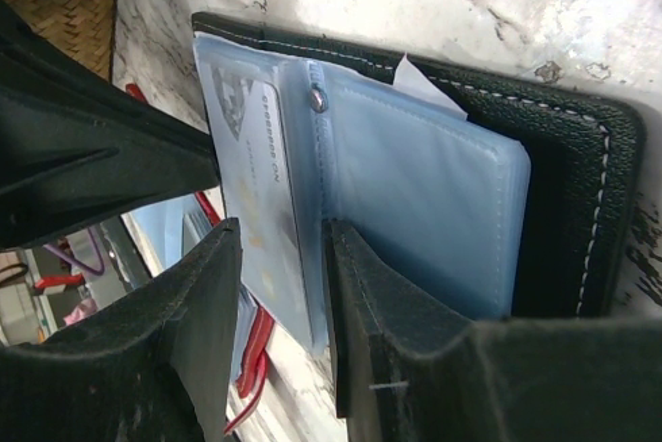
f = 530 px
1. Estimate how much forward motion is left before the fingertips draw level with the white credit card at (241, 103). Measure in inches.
About 1.2 in along the axis.
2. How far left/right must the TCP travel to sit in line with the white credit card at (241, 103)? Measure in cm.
Approximately 1.3 cm left.
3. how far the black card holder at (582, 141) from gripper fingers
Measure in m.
About 0.088 m straight-line.
